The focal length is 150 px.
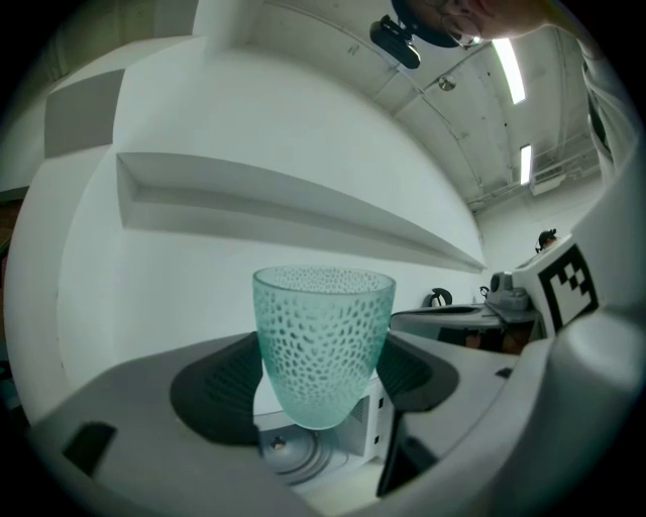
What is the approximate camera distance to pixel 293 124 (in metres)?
0.438

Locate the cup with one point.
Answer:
[323,342]

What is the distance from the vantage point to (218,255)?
15.60 inches

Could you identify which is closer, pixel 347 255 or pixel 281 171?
pixel 281 171

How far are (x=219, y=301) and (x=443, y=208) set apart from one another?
1.530m

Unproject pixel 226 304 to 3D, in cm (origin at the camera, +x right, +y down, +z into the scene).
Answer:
(-27.1, 13.1, 37.8)

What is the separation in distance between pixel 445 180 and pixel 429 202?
0.911 m

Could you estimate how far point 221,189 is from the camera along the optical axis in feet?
1.345

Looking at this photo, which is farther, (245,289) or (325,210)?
(325,210)

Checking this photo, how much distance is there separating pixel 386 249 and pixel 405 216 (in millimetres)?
205

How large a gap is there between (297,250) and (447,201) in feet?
4.905

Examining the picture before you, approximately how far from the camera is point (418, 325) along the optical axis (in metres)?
0.111

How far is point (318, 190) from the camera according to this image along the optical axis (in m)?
0.459

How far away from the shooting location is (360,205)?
545 mm

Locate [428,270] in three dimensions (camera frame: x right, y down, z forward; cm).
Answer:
(78.8, 9.0, 100.5)

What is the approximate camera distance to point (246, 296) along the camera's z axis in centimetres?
41.1

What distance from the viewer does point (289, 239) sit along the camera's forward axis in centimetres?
52.0
